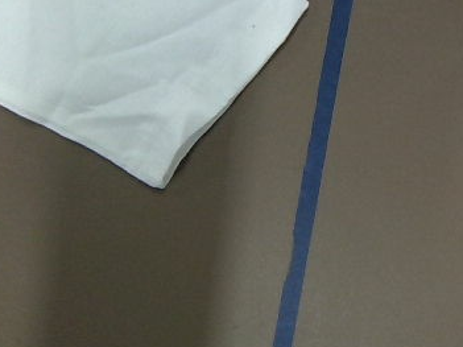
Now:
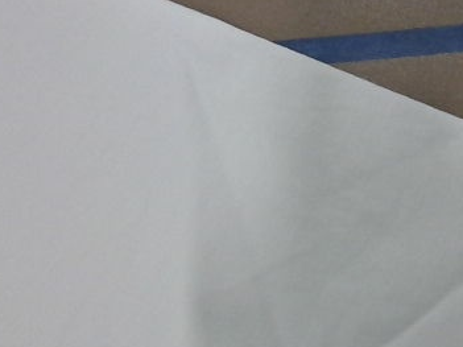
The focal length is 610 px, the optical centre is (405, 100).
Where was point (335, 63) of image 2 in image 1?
out of view
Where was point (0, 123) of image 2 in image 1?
out of view
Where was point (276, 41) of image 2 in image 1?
out of view
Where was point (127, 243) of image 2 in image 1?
out of view
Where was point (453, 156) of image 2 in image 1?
out of view
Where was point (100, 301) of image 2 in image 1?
out of view
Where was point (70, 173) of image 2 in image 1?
out of view
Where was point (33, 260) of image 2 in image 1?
out of view
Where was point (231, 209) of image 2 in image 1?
out of view
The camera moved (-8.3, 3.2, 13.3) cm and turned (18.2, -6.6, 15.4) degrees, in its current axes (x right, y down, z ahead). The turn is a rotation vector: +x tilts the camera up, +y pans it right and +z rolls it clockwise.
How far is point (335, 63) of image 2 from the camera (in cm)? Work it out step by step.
In image 1: out of view, so can't triangulate
Depth ≈ 20.6 cm
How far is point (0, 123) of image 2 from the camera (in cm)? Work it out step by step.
In image 1: out of view, so can't triangulate
Depth ≈ 20.5 cm
